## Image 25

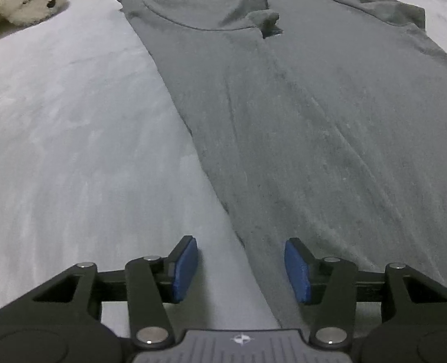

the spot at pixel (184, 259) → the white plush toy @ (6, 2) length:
53.7 cm.
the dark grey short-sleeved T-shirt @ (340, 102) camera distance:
23.6 cm.
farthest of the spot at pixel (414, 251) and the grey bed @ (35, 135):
The grey bed @ (35, 135).
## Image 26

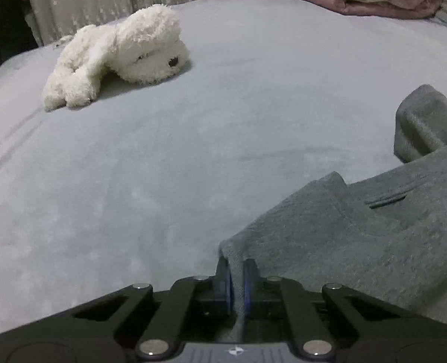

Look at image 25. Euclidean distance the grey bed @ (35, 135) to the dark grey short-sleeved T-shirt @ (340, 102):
26.2 cm.
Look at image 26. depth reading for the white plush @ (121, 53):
35.9 cm.
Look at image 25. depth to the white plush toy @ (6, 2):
34.6 cm.
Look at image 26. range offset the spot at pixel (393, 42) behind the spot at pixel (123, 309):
39.2 cm.
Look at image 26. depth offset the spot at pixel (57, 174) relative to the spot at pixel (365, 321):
20.0 cm.
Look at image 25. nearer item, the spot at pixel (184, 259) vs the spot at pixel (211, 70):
The spot at pixel (184, 259).
